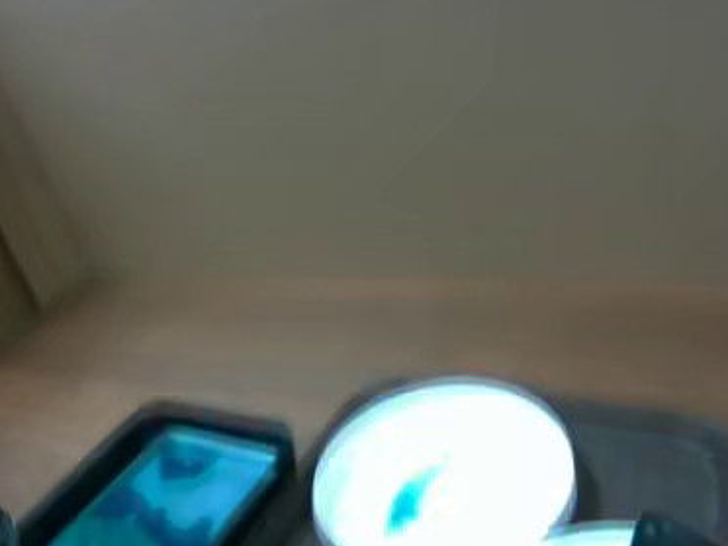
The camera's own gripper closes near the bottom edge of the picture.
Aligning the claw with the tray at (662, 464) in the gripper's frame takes 0.229 m right and 0.204 m down.
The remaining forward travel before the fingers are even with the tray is 0.275 m.
